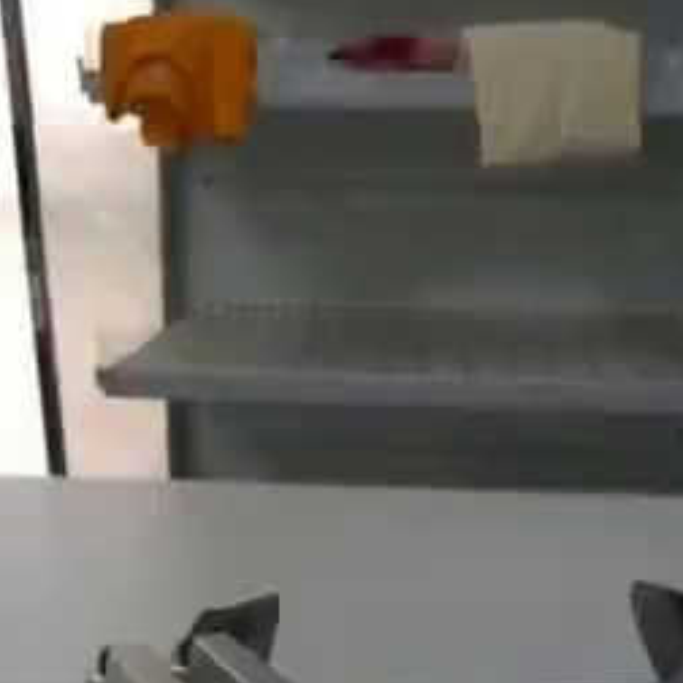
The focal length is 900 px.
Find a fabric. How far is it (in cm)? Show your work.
Position in the image: (554, 69)
Edges: (474, 95), (639, 90)
Size in pixels = sqrt((639 - 474)^2 + (95 - 90)^2) = 165 px
Real size: about 19.3 cm
Distance = focal length * real size / size in pixels = 900 * 19.3 / 165 = 105.3 cm
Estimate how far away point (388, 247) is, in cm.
148.0
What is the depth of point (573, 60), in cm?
104.2
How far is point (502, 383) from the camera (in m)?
1.138
